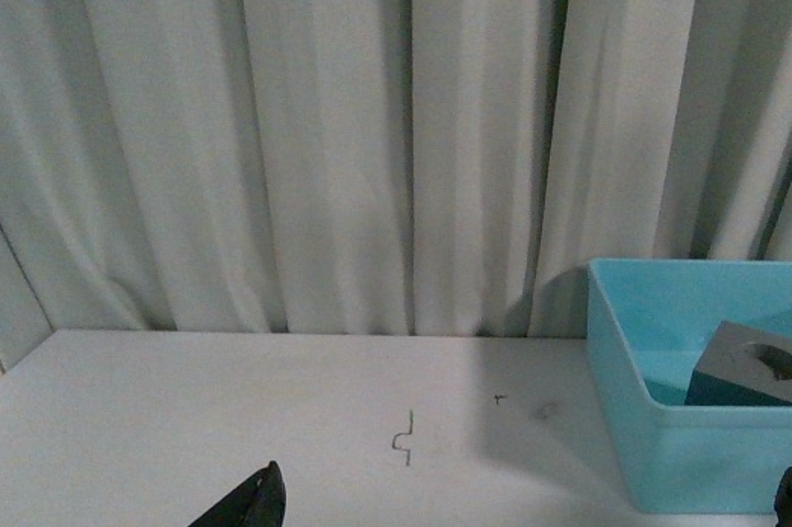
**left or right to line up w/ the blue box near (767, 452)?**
Right

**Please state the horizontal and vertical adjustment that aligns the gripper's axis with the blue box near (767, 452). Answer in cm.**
Right 18.9 cm, down 18.6 cm

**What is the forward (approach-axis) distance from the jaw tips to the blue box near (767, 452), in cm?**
Around 22.7 cm

